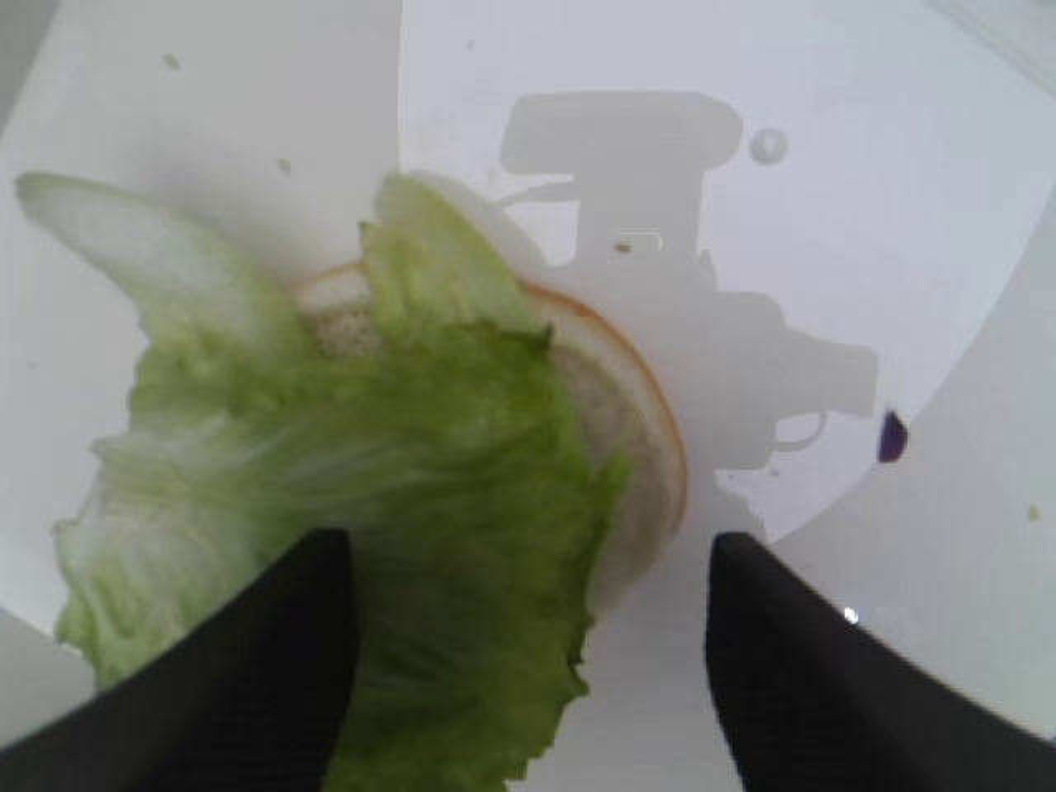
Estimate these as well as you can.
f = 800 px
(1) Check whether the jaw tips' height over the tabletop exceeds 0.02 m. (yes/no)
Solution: Yes.
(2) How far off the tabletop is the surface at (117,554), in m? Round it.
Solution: Its height is 0.04 m.
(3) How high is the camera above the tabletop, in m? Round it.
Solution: The camera is at 0.15 m.
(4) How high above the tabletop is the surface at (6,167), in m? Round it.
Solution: It's 0.00 m up.
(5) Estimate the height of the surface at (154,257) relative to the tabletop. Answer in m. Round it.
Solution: Its height is 0.03 m.
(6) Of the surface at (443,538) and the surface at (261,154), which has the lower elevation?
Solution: The surface at (261,154) is lower.
